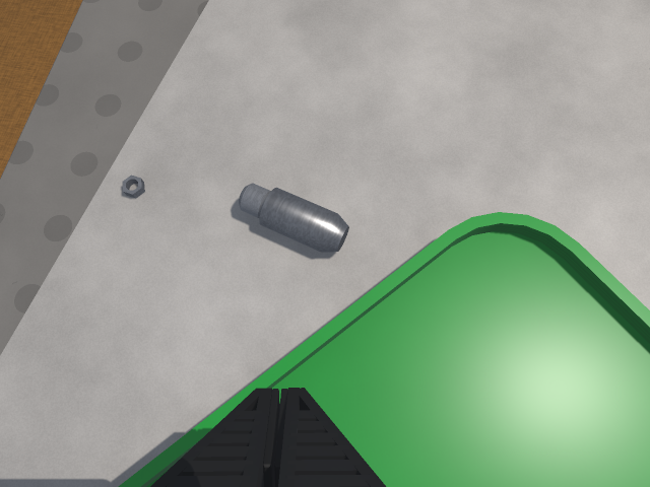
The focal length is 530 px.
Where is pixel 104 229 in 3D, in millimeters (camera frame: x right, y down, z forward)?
(-110, -7, 259)

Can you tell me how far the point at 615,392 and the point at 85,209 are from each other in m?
0.260

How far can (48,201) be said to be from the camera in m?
0.267

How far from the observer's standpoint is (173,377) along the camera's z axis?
23.3cm

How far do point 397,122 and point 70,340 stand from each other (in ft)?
0.633

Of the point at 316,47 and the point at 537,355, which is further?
the point at 316,47

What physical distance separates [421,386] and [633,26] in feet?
0.758

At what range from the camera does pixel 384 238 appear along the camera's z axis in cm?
25.4

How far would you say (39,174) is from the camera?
0.273 m

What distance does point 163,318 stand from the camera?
0.243 metres

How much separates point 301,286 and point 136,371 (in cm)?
8.3

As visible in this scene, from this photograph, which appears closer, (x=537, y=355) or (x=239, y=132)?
(x=537, y=355)

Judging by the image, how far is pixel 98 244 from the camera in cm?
25.6

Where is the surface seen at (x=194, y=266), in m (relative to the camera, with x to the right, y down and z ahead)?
(-0.063, 0.011, 0.251)

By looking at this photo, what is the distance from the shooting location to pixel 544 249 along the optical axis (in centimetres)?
24.8

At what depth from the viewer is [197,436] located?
0.696ft
